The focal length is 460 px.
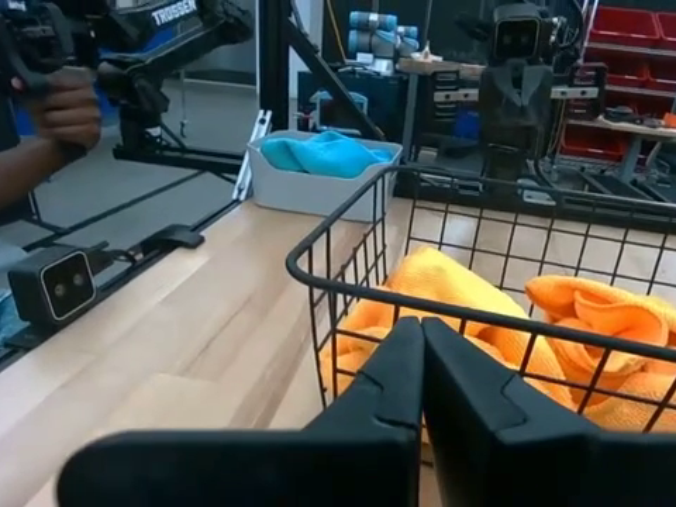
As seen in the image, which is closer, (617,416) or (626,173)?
(617,416)

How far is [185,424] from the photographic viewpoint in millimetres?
279

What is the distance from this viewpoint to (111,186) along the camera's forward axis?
337.1 cm

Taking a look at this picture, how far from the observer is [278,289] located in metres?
0.43

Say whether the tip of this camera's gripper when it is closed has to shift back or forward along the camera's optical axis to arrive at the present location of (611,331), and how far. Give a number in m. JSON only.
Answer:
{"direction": "forward", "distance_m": 0.142}

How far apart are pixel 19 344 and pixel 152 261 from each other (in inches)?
5.81

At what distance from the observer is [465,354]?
0.08 m

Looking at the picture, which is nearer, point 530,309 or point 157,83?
point 530,309

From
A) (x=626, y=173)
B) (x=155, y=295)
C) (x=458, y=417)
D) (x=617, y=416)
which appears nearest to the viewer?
(x=458, y=417)

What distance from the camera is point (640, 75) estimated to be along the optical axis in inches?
122.51

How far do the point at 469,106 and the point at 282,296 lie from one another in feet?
0.97

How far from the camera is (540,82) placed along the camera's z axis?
44.0 cm

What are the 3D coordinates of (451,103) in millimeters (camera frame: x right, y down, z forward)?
(127, -167, 500)

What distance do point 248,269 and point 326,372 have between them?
0.23m

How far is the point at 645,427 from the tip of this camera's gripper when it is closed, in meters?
0.16

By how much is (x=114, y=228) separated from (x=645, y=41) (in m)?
3.73

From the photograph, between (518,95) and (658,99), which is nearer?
(518,95)

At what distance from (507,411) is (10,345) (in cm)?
37.9

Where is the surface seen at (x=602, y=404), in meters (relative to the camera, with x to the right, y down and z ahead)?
(0.129, 0.074, 0.211)

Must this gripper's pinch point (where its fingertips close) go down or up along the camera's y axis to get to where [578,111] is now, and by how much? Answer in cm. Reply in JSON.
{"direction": "up", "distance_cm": 17.6}

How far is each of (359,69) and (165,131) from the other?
6.399 ft

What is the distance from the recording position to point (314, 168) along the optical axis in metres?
0.58

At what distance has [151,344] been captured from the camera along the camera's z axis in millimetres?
349

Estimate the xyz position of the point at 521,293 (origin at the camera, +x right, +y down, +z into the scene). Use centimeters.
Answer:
(18.5, 4.0, 44.3)

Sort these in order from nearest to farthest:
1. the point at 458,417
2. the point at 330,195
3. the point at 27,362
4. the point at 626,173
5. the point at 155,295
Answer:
the point at 458,417 → the point at 27,362 → the point at 155,295 → the point at 330,195 → the point at 626,173

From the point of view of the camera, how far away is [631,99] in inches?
123.90

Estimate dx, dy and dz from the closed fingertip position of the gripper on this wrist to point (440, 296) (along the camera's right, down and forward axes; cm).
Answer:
(3.8, 0.5, 14.9)
